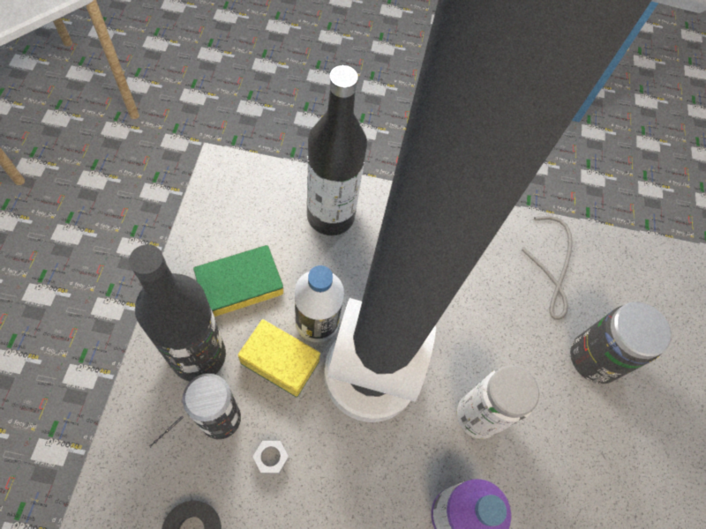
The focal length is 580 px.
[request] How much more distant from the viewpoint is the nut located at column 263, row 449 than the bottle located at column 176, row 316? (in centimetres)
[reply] 13.5
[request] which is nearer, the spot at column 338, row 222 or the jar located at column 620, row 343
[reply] jar located at column 620, row 343
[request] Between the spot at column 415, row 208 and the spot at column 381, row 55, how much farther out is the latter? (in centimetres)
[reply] 166.3
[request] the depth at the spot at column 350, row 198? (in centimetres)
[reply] 81.6
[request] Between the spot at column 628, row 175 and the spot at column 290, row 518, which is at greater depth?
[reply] spot at column 628, row 175
